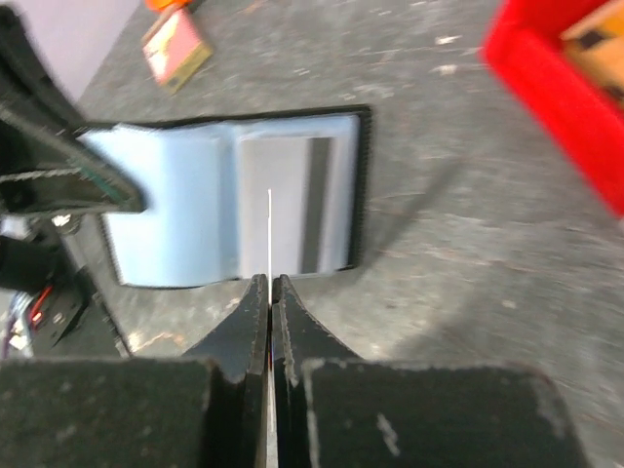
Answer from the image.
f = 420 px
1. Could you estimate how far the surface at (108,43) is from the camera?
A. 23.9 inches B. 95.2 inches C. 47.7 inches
A
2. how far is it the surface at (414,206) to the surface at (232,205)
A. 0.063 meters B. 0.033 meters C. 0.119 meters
C
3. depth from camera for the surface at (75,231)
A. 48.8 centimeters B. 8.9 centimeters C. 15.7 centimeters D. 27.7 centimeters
A
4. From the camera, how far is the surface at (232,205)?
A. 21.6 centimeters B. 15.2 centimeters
A
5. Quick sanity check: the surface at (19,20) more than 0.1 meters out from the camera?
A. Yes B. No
A
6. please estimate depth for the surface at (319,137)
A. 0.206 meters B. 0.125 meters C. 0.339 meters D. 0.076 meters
A
